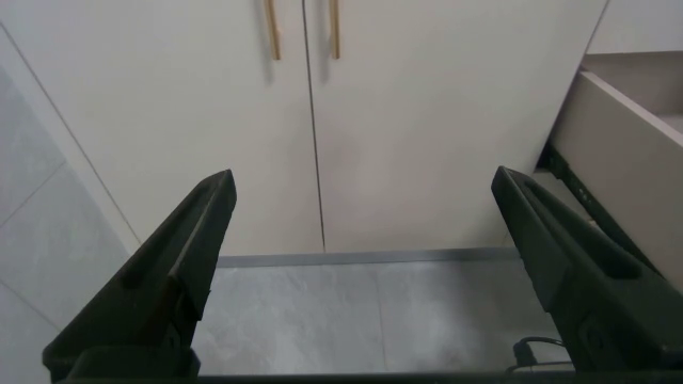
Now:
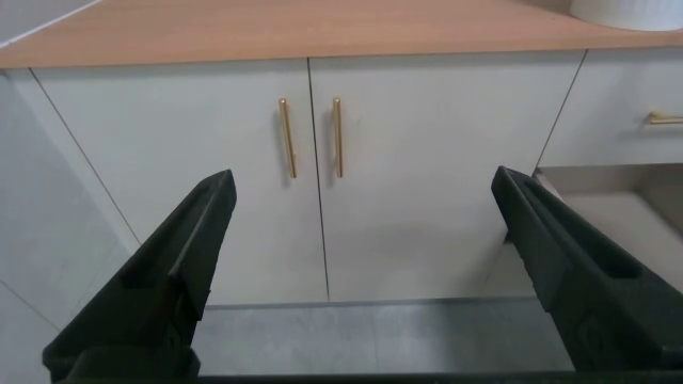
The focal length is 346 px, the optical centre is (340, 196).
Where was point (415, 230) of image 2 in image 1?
[428, 151]
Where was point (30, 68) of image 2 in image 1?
out of view
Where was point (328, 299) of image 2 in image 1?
[324, 249]
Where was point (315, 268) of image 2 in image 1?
[308, 205]
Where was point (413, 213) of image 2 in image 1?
[426, 125]
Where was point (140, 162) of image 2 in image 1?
[84, 42]
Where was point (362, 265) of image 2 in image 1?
[364, 201]
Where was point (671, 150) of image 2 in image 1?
out of view
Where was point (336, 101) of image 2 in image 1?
out of view
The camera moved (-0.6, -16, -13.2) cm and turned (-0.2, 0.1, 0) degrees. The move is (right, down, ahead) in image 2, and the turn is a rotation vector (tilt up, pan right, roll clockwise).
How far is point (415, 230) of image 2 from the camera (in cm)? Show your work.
Same point in image 1: (428, 151)
Lens distortion: small
Corrected for the turn = (428, 151) rotated by (0.2, -0.1, 0) degrees = (427, 150)
Shift in y = 150 - 230 = -80 px
Pixels from centre = 150 - 196 = -46 px
Depth = (focal length · move down - pixels from centre · move ahead) / shift = (346 · (-16) - (-46) · (-13.2)) / (-80) = (-5536 - 607.2) / (-80) = -6143.2 / (-80) = 76.8 cm
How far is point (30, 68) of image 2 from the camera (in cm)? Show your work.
Same point in image 1: out of view, so can't triangulate
Depth ≈ 49.5 cm
